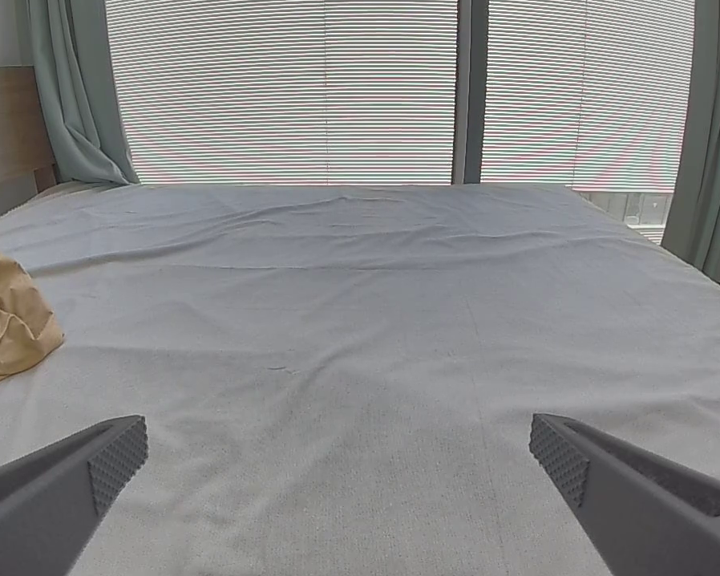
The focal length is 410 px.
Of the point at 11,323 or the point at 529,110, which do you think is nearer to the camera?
the point at 11,323

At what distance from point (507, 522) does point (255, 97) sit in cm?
143.8

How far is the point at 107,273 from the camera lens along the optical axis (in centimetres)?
76.7

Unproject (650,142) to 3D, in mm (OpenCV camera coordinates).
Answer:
(1164, -528, 1386)

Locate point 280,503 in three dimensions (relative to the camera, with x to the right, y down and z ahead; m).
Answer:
(-0.072, 0.205, 0.375)

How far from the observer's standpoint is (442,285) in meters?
0.760

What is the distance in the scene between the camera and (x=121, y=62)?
4.064 feet

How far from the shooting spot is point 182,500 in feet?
1.212

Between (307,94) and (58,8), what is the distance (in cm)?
96.5

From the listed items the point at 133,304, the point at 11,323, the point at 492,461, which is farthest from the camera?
the point at 133,304

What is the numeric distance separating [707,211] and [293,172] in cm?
164.2

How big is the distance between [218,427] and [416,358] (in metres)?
0.269

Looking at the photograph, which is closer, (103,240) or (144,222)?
(103,240)

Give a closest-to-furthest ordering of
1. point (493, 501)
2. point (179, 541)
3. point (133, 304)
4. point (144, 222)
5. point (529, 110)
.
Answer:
point (179, 541), point (493, 501), point (133, 304), point (144, 222), point (529, 110)

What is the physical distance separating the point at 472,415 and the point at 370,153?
121.3 centimetres

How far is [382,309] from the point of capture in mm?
683

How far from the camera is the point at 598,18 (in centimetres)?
118.3

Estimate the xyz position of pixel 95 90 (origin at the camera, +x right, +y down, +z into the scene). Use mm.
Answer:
(-949, -674, 1199)

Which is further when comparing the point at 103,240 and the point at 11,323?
the point at 103,240

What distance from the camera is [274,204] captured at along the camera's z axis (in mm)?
1196

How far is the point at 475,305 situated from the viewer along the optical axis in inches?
27.26

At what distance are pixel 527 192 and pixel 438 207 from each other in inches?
15.17

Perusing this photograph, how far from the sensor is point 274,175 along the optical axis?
4.918ft
